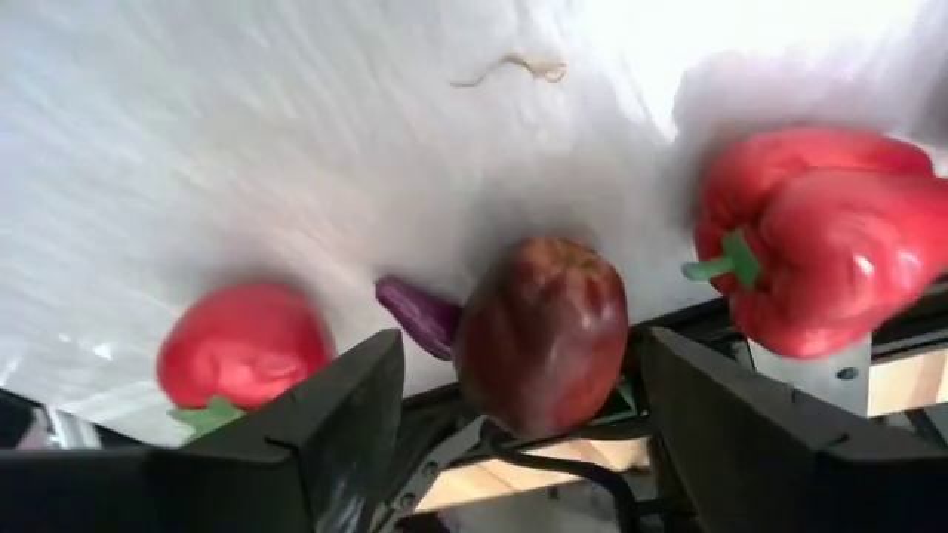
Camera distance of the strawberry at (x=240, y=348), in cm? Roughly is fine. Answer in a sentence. Measured from the camera, the strawberry at (x=240, y=348) is 18 centimetres away.
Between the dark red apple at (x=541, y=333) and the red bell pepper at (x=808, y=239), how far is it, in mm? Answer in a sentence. The red bell pepper at (x=808, y=239) and the dark red apple at (x=541, y=333) sit about 82 millimetres from each other.
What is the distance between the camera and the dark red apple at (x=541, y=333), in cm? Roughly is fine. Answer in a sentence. Along the camera's viewing axis, the dark red apple at (x=541, y=333) is 16 centimetres out.
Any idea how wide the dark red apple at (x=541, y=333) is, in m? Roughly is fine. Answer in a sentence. The true width of the dark red apple at (x=541, y=333) is 0.07 metres.
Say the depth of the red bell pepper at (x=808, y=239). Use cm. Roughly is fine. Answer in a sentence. Measured from the camera, the red bell pepper at (x=808, y=239) is 14 centimetres away.
